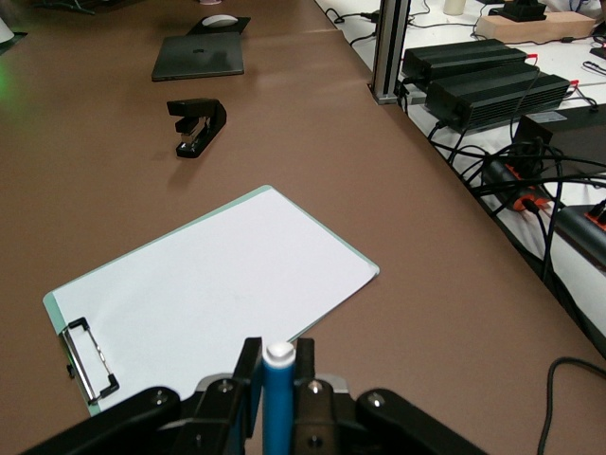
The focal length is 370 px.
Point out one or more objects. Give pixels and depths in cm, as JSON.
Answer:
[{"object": "blue marker", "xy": [278, 409], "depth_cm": 15.2}]

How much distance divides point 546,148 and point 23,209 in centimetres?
71.8

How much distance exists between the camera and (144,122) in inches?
27.22

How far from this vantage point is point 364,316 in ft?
1.24

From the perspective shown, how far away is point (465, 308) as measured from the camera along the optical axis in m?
0.38

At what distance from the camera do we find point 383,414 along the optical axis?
104 mm

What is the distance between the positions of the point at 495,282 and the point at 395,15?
51.4cm

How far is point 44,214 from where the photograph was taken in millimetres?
499

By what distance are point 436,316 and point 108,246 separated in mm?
393

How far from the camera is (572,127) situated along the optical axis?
1.697ft

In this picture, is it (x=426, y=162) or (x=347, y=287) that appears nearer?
(x=347, y=287)

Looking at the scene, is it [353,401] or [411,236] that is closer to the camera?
[353,401]

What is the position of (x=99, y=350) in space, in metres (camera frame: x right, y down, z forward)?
(-0.196, 0.115, 0.346)

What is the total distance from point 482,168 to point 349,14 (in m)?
0.99

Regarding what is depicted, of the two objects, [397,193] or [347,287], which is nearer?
[347,287]

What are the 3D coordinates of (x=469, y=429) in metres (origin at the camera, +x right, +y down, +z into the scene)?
(0.134, 0.164, 0.297)

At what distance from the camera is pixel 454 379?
328 millimetres

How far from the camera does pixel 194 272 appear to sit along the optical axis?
41.9 centimetres
